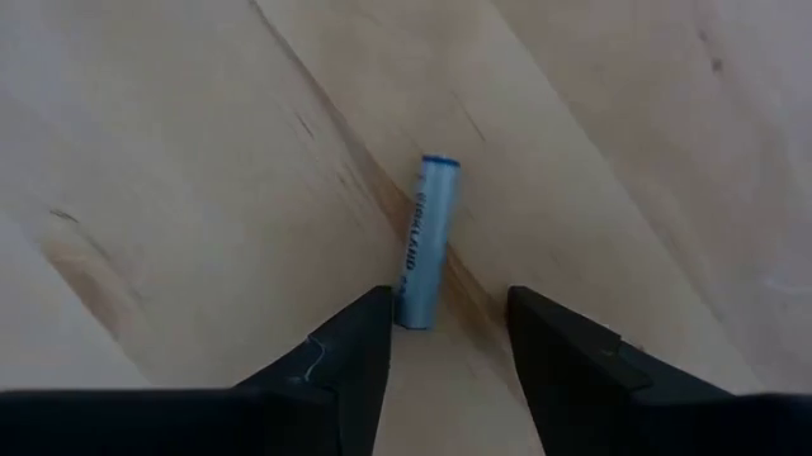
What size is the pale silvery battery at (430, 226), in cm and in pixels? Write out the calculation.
True size ≈ 4.2 cm
Edge pixels: (414, 328), (442, 157)
Size in the image = sqrt((442 - 414)^2 + (328 - 157)^2) = 173 px
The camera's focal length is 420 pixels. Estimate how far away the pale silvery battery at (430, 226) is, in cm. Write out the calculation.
Depth = focal length * true size / size in the image = 420 * 4.2 / 173 = 10.2 cm
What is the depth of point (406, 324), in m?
0.104
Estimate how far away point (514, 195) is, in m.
0.104
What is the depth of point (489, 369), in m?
0.110
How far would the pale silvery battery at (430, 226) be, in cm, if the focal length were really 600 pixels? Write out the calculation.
Depth = focal length * true size / size in the image = 600 * 4.2 / 173 = 14.6 cm
